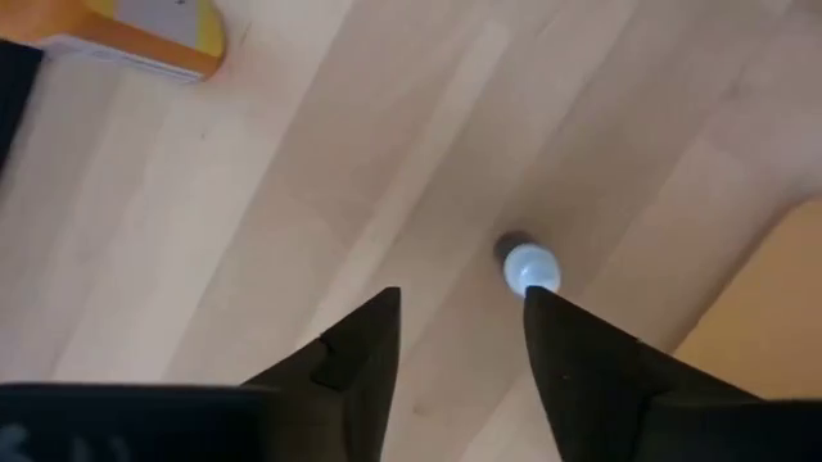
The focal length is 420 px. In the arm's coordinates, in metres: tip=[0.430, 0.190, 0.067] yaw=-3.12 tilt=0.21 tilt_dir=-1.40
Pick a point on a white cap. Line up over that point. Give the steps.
White cap: at (527, 271)
Where the gripper would land: (444, 258)
Offset right in the picture ≈ 0.027 m
Offset up in the picture ≈ 0.002 m
Picture right, in the arm's axes = (cos(yaw), sin(yaw)) = (cos(-3.12), sin(-3.12)) = (-1.000, -0.022)
Picture up, in the arm's axes = (-sin(yaw), cos(yaw)) = (0.022, -1.000)
Move = offset right × picture right + offset up × picture up = 0.027 × (-1.000, -0.022) + 0.002 × (0.022, -1.000) = (-0.027, -0.003) m
Target = tip + move = (0.430, 0.190) + (-0.027, -0.003) = (0.403, 0.187) m
Distance to move = √((-0.027)² + (-0.003)²) = 0.027 m
Lined up already (within 0.02 m)? 0.027 ≥ 0.02, so no
